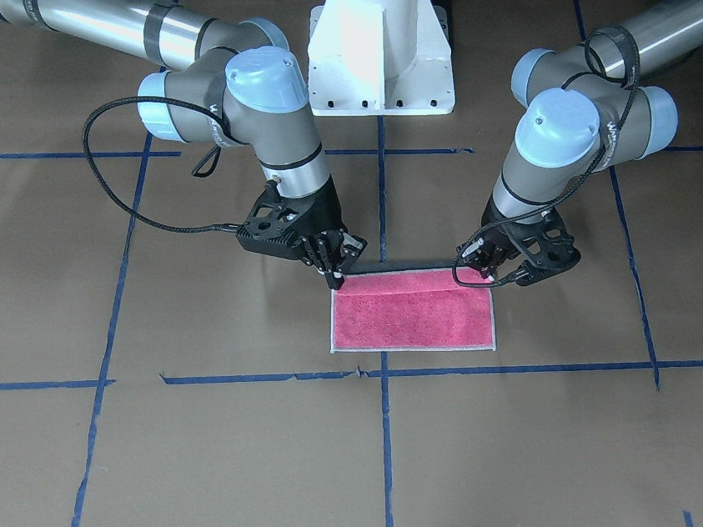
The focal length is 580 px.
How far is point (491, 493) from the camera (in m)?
0.776
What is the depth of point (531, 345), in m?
0.862
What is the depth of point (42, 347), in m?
0.827
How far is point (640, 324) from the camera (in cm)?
88.4
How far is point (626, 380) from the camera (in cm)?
84.4
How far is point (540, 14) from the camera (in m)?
1.146
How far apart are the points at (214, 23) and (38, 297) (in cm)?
48.1
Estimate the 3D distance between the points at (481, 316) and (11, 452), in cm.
67.3
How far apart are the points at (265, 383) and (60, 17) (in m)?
0.536
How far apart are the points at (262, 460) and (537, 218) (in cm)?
48.1
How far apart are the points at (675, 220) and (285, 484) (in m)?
0.745
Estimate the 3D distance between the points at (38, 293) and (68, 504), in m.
0.317
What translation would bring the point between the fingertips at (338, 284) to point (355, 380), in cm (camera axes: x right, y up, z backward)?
2.7, -13.8, 1.2
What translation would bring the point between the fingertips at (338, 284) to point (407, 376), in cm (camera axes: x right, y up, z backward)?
10.1, -13.3, 0.2
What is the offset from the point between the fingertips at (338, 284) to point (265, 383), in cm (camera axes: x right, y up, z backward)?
-10.0, -14.1, 2.1
